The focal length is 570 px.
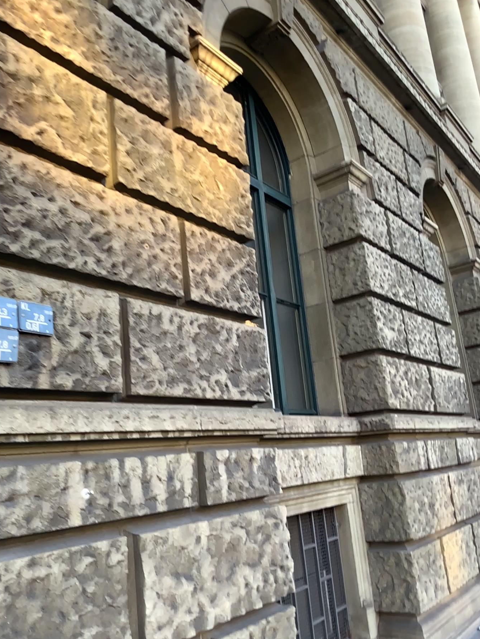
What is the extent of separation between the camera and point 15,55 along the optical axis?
2.36 metres

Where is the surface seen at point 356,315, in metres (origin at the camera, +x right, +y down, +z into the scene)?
(1.01, -0.04, 4.94)

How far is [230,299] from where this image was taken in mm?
3229

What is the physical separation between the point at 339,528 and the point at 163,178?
3.04m

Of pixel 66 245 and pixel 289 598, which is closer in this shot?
pixel 66 245

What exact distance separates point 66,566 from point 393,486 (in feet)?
10.7

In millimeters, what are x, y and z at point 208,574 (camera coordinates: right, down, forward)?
(-142, 1159, 2575)

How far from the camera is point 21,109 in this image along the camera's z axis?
2318mm

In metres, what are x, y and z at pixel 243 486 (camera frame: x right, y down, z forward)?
(0.02, 0.86, 2.92)

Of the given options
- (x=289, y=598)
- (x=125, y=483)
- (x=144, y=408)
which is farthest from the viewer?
(x=289, y=598)

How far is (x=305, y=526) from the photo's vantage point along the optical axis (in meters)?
4.24

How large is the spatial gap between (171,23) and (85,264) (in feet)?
5.97

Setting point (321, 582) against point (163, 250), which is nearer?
point (163, 250)

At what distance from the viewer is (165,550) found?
7.91 feet

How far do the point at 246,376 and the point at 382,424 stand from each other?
6.57ft

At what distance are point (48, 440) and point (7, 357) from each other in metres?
0.37

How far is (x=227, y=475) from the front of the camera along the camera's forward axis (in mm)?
2851

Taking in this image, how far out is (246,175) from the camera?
3.65 metres

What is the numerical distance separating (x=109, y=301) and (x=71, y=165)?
620mm

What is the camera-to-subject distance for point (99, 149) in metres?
2.64

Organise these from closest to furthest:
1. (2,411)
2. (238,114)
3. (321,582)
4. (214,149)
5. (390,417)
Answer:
(2,411) < (214,149) < (238,114) < (321,582) < (390,417)

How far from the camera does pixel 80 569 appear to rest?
2.05m

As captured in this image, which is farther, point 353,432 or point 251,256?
point 353,432
